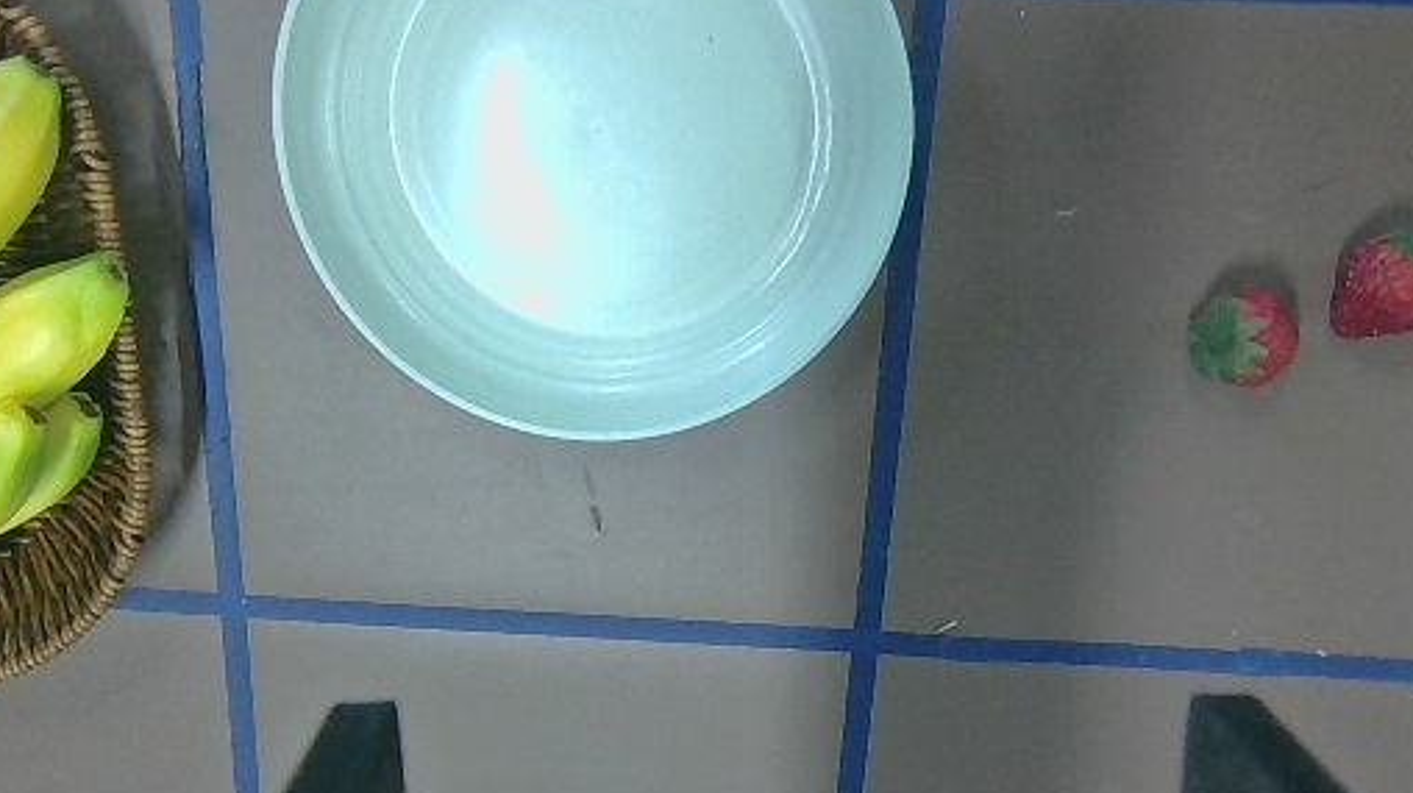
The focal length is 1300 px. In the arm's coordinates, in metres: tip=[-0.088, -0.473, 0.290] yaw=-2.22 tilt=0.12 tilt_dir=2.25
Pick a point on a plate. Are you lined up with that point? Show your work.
Plate: at (593, 76)
Going straight down, the gripper lands at: (775, 258)
Gap right in the picture: about -0.057 m
Gap up in the picture: about 0.058 m
Picture right, in the arm's axes = (cos(yaw), sin(yaw)) = (cos(-2.22), sin(-2.22)) = (-0.605, -0.797)
Picture up, in the arm's axes = (-sin(yaw), cos(yaw)) = (0.797, -0.605)
Move = gap right * picture right + gap up * picture up = -0.057 * (-0.605, -0.797) + 0.058 * (0.797, -0.605) = (0.081, 0.010) m
Target = tip + move = (-0.088, -0.473) + (0.081, 0.010) = (-0.007, -0.463) m
Length of the move = sqrt(0.081^2 + 0.010^2) = 0.082 m
Lined up (within 0.02 m)? 0.082 >= 0.02, so no
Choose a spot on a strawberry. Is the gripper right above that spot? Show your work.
Strawberry: at (1394, 279)
Going straight down, the gripper lands at: (775, 258)
Gap right in the picture: about 0.190 m
Gap up in the picture: about -0.004 m
Picture right, in the arm's axes = (cos(yaw), sin(yaw)) = (cos(-2.22), sin(-2.22)) = (-0.605, -0.797)
Picture up, in the arm's axes = (-sin(yaw), cos(yaw)) = (0.797, -0.605)
Move = gap right * picture right + gap up * picture up = 0.190 * (-0.605, -0.797) + (-0.004) * (0.797, -0.605) = (-0.118, -0.149) m
Target = tip + move = (-0.088, -0.473) + (-0.118, -0.149) = (-0.206, -0.622) m
Length of the move = sqrt((-0.118)^2 + (-0.149)^2) = 0.190 m
Lined up (within 0.02 m)? 0.190 >= 0.02, so no
